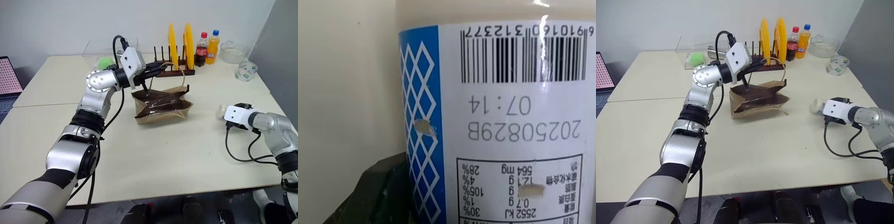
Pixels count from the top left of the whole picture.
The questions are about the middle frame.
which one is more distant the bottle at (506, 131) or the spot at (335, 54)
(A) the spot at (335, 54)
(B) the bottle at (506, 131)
A
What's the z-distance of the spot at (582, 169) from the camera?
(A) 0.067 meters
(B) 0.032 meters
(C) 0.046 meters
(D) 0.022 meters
A
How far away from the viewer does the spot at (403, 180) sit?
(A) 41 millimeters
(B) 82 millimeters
B
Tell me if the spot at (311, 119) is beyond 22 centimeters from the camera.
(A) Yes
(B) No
B
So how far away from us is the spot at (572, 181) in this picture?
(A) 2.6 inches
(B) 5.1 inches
A
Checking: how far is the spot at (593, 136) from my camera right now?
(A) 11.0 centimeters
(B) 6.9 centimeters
B
